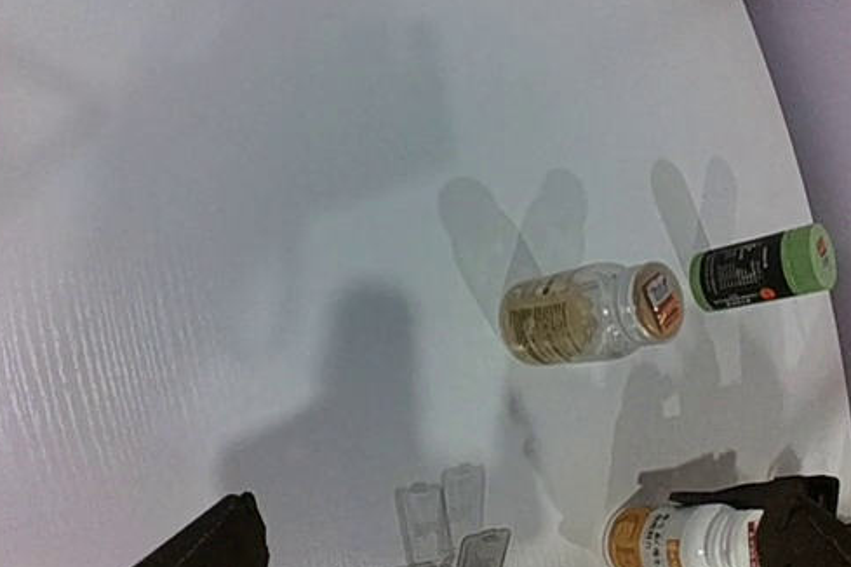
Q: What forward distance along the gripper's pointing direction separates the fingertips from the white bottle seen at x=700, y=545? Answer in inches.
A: 5 inches.
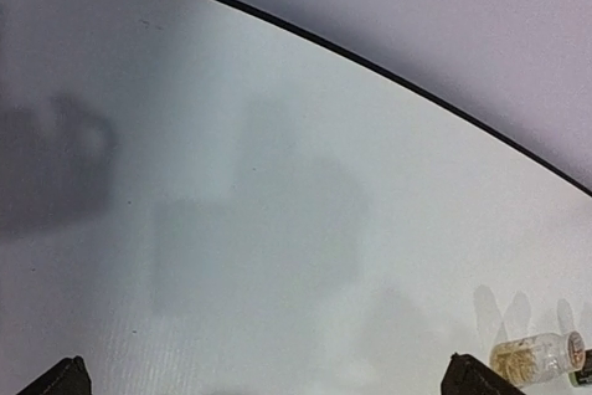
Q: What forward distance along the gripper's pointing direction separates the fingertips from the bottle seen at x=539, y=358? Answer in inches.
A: 6 inches.
